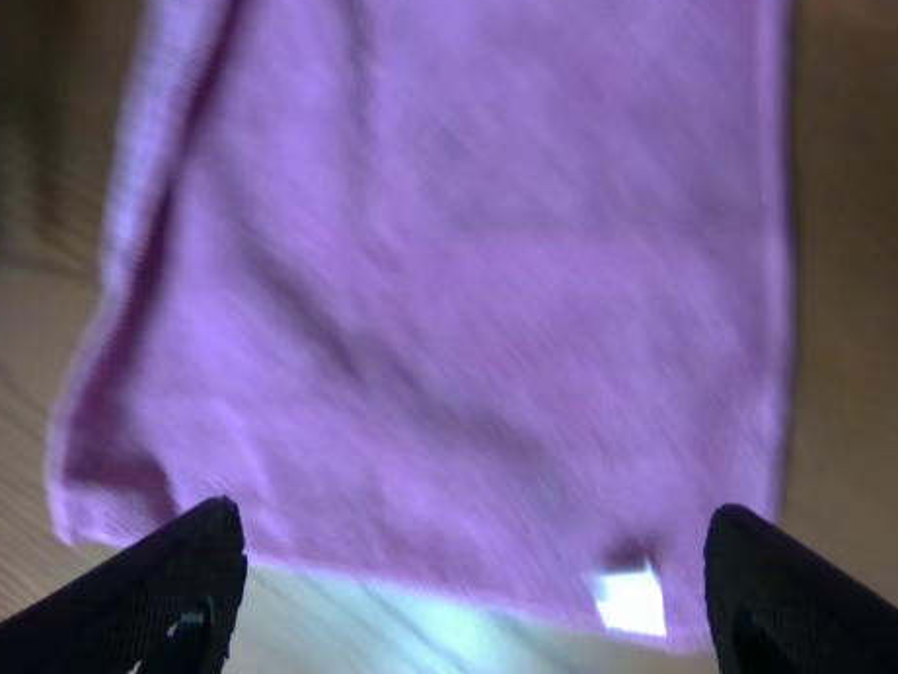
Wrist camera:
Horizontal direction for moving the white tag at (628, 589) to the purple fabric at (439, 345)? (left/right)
Left
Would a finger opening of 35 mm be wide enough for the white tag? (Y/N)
Y
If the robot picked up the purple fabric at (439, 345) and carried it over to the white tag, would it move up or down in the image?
Down
